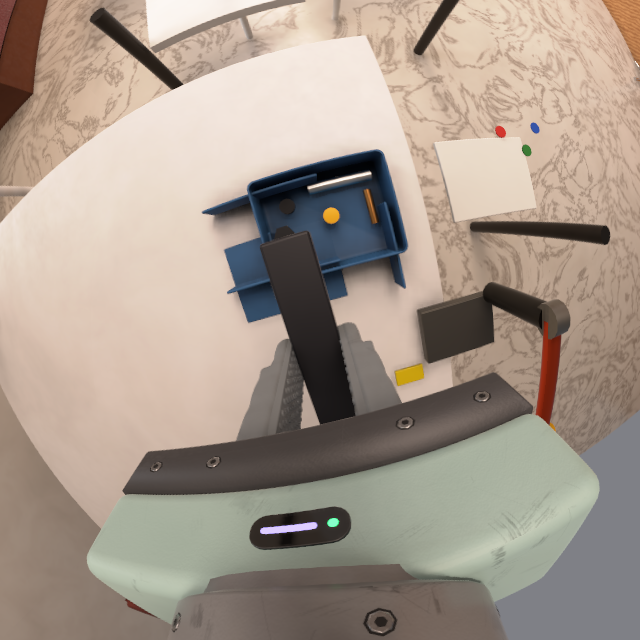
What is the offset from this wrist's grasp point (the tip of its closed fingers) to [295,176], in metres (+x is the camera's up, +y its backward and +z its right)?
(0.214, -0.179, -0.034)

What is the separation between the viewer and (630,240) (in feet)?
3.65

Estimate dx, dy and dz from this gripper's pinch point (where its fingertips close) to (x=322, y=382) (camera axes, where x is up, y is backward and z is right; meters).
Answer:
(-0.020, 0.012, 0.001)

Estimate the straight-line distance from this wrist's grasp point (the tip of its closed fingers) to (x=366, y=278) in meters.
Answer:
0.27

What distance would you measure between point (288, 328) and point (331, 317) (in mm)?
25

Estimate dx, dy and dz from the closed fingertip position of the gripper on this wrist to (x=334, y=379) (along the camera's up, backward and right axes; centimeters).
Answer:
(-1.8, 1.3, 0.8)

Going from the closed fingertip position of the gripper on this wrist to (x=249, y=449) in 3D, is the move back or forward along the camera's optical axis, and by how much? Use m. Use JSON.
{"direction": "back", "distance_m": 0.115}

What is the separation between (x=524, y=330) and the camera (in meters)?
1.28

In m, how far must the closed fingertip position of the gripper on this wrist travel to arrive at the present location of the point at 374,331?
0.28

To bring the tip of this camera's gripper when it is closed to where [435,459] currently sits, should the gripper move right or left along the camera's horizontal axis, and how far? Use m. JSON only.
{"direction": "right", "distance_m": 0.022}

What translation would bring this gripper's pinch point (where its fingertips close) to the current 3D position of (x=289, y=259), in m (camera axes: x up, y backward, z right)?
(0.050, 0.034, -0.016)

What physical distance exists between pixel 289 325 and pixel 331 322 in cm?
2.3

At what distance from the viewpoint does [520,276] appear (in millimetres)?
1195

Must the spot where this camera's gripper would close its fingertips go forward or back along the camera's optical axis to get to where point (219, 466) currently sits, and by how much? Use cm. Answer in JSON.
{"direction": "back", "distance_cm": 11.9}

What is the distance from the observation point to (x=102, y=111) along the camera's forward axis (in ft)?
2.98

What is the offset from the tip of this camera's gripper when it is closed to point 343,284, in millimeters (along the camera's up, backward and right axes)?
(70, -243, 34)

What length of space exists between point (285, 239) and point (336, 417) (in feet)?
0.37

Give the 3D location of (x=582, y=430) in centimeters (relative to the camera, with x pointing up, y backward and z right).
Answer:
(-89.0, -154.8, 211.5)

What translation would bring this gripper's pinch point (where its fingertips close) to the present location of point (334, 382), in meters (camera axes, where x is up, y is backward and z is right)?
(-0.020, 0.012, 0.008)

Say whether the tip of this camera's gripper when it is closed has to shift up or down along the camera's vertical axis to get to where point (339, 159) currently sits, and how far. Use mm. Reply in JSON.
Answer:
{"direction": "up", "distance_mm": 219}
